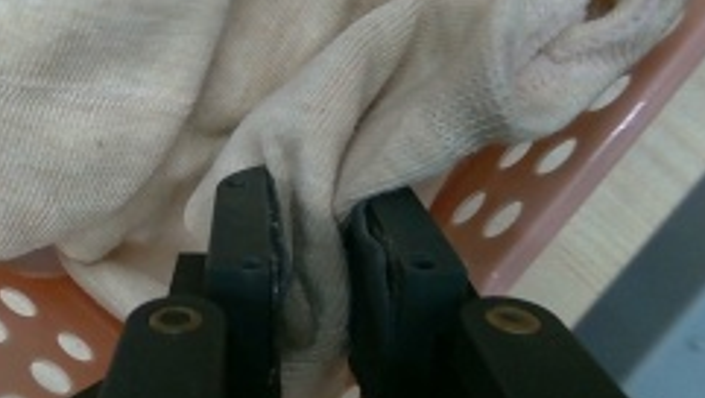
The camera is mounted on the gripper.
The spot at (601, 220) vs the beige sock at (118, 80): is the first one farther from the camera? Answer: yes
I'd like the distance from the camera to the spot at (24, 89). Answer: 9.1 cm
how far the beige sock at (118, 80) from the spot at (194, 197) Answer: 2.2 cm
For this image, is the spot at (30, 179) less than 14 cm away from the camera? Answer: yes
